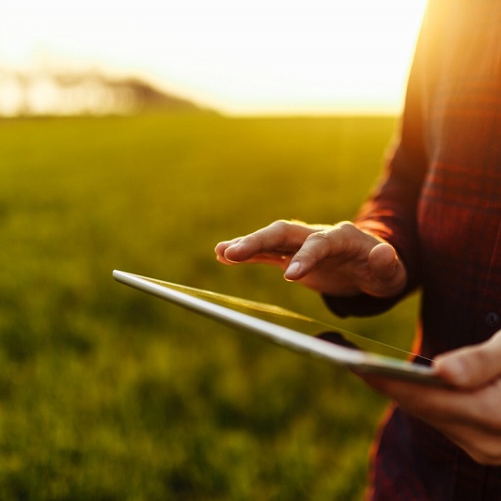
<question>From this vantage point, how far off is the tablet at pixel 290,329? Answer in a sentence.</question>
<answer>The tablet at pixel 290,329 sits about 0.481 metres away.</answer>
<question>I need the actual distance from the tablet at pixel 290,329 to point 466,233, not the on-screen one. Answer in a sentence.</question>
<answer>It comes to 0.285 metres.</answer>
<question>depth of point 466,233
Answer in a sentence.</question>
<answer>Point 466,233 sits about 0.708 metres away.</answer>
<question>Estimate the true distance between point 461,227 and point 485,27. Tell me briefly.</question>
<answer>Best guess: 0.190 metres.</answer>
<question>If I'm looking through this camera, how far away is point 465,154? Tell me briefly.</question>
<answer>0.714 metres from the camera.</answer>
